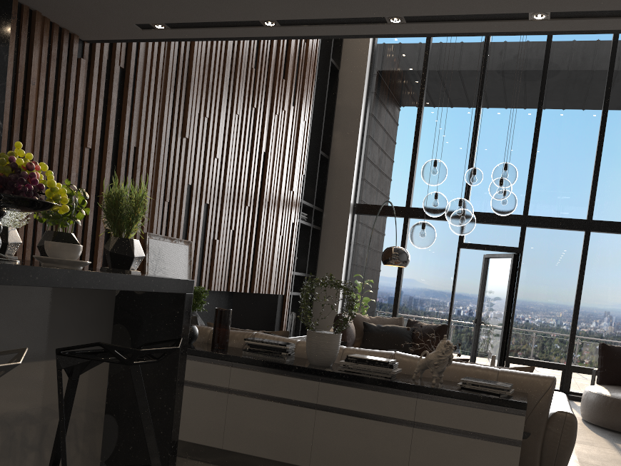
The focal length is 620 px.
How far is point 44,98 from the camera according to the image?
13.7 ft

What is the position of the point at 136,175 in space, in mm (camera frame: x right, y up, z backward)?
(-1371, 445, -5072)

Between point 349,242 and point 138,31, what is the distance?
20.1ft

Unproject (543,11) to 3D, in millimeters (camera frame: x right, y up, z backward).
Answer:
(1149, 1075, -3268)

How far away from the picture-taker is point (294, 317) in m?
9.30

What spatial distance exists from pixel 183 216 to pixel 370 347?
3.12 metres

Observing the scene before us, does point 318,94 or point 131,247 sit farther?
point 318,94

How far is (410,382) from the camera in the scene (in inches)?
134

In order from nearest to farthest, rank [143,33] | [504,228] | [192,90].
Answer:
1. [143,33]
2. [192,90]
3. [504,228]

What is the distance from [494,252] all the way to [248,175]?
20.8m

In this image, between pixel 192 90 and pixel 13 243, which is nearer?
pixel 13 243

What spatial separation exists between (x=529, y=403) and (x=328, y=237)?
6.47 metres

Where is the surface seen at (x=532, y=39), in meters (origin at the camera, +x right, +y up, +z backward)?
(3.18, 2.74, -9.46)

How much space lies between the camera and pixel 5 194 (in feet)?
5.86

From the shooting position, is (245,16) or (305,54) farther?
(305,54)

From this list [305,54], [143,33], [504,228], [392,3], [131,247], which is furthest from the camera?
[504,228]

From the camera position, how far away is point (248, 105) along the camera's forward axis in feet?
22.5

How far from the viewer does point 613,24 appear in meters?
3.31

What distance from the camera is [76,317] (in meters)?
2.13

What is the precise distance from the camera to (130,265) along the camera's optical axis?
214 centimetres

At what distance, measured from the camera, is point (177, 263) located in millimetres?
5641

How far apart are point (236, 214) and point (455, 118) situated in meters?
4.42

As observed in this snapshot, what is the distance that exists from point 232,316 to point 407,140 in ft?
13.3
